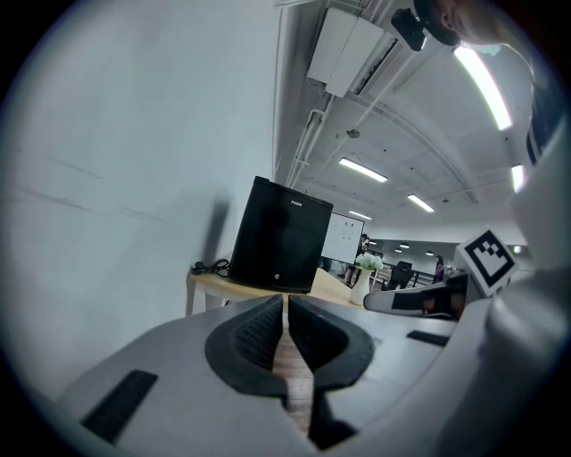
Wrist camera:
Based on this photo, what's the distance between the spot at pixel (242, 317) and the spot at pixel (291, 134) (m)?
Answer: 3.85 metres
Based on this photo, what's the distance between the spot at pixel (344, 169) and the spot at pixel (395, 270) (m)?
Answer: 3.42 metres
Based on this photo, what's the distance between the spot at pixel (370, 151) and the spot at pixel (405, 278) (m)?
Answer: 3.35 metres
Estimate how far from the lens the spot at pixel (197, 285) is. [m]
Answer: 0.52 metres
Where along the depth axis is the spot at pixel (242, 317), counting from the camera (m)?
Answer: 0.07 metres
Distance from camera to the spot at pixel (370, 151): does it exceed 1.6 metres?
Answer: yes
